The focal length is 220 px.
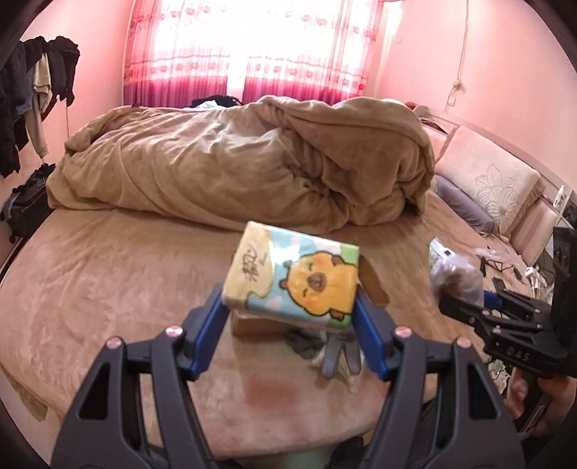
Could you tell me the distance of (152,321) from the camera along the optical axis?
28.8cm

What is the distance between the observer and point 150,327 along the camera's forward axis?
28.0cm

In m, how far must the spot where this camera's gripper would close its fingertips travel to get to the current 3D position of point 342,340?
0.22

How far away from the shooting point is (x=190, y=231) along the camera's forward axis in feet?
1.58

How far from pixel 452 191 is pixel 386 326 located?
1.35 metres

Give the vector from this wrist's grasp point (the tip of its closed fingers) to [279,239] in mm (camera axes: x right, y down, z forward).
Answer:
(-3, -32, -21)

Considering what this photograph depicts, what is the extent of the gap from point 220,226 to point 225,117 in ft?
1.27

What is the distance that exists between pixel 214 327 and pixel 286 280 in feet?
0.13

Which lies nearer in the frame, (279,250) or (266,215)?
(279,250)

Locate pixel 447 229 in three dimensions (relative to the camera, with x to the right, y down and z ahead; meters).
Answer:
(0.672, -0.015, 0.751)

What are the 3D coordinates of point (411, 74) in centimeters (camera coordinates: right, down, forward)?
(138.7, -177.0, 168.5)

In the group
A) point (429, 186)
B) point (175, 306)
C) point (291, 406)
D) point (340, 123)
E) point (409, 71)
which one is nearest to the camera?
point (291, 406)

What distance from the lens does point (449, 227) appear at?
2.557 ft

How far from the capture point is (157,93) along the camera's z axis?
1961mm

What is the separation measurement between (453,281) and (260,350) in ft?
0.90

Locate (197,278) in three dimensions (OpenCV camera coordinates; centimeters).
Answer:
(-16.6, 8.4, 38.2)

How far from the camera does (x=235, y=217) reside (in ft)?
1.64

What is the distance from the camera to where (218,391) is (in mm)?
237

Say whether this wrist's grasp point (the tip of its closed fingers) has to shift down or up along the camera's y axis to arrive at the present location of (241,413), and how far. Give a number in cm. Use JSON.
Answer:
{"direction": "down", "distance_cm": 20.9}

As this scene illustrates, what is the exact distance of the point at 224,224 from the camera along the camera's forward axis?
0.50 meters

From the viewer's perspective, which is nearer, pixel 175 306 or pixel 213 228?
pixel 175 306

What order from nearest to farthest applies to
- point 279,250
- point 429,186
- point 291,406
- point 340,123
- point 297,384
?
point 279,250 < point 291,406 < point 297,384 < point 340,123 < point 429,186

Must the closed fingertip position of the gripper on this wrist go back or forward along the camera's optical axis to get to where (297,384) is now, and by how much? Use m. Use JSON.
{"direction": "forward", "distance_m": 0.137}

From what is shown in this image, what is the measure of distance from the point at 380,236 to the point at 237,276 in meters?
0.60

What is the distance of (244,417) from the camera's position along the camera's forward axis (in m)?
0.22

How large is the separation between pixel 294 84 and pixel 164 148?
2455mm

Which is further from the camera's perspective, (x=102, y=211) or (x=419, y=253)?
(x=419, y=253)
